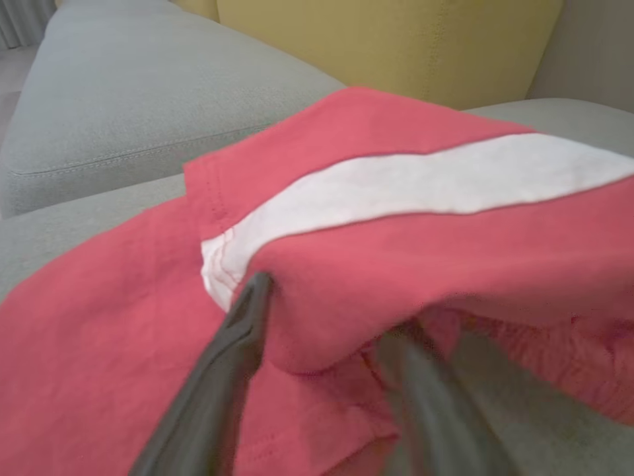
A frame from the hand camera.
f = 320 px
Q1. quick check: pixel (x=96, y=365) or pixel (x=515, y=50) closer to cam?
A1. Pixel (x=96, y=365).

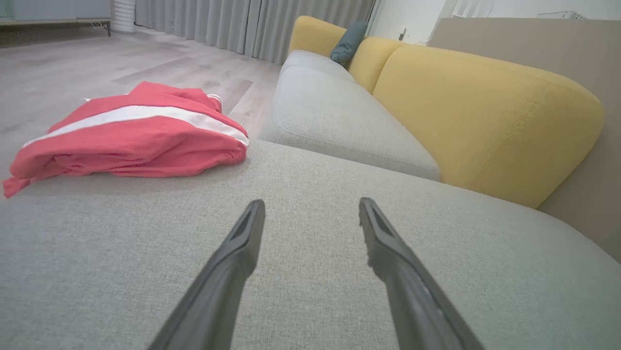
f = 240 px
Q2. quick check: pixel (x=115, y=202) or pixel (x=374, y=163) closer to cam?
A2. Pixel (x=115, y=202).

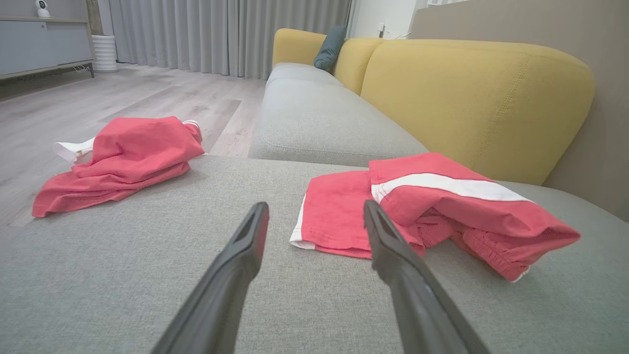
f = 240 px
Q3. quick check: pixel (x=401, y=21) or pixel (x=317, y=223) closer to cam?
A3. Pixel (x=317, y=223).

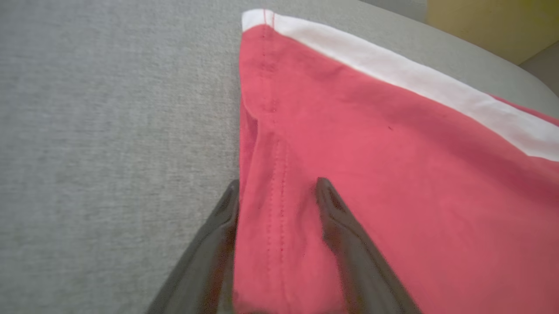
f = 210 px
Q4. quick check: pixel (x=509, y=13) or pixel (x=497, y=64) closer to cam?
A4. Pixel (x=497, y=64).

